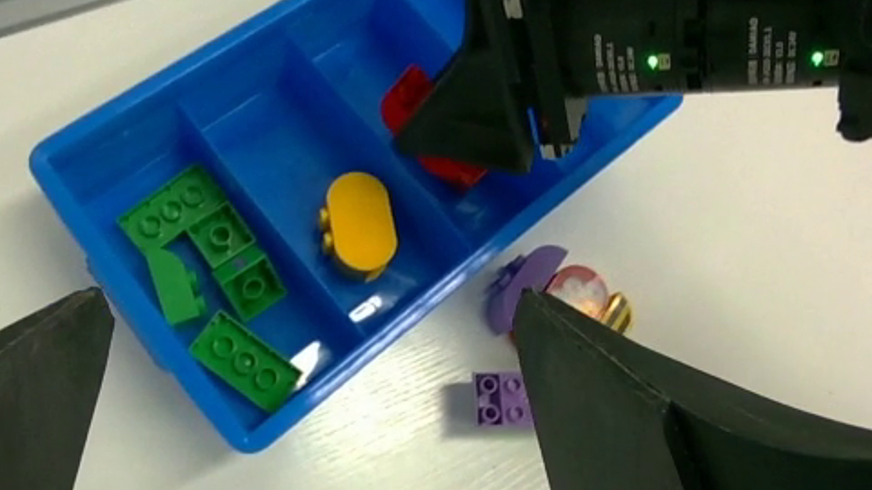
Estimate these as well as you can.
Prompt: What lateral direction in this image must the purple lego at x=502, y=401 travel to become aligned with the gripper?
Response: left

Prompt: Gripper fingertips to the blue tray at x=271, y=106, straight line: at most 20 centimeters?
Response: no

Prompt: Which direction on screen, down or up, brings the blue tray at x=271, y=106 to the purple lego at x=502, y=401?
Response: down

